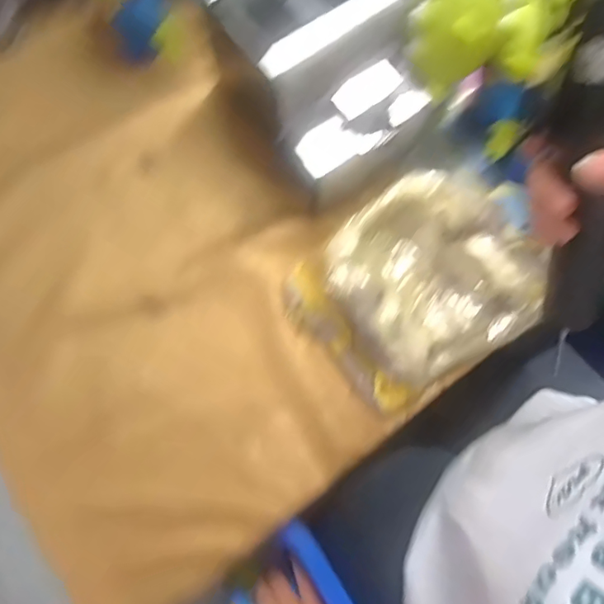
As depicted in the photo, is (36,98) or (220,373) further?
(36,98)

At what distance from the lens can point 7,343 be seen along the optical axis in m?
0.471

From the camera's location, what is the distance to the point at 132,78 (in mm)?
527

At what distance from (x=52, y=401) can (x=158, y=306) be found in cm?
12.3

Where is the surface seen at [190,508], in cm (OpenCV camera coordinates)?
(-9.4, 17.4, 42.9)

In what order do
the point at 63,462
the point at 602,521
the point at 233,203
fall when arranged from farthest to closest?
1. the point at 233,203
2. the point at 63,462
3. the point at 602,521

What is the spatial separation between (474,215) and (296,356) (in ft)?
0.647

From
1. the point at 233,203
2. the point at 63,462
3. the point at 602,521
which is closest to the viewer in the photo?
the point at 602,521

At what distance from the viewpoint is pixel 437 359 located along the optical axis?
44.9 cm

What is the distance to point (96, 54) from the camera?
1.701ft

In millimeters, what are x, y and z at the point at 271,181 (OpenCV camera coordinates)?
(-28, -114, 482)

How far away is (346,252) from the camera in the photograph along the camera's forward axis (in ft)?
1.428

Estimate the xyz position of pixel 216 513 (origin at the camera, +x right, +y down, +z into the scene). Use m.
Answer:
(-0.072, 0.179, 0.431)

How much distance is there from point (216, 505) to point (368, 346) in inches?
7.32

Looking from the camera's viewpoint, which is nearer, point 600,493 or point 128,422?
point 600,493

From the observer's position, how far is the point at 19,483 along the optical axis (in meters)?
0.422

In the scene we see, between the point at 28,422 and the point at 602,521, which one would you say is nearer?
the point at 602,521

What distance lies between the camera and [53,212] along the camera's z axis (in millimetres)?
523

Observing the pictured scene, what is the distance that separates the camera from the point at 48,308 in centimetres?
48.4

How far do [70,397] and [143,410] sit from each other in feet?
0.223

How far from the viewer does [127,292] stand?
478mm

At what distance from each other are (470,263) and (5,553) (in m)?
0.470

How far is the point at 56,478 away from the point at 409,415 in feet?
0.999
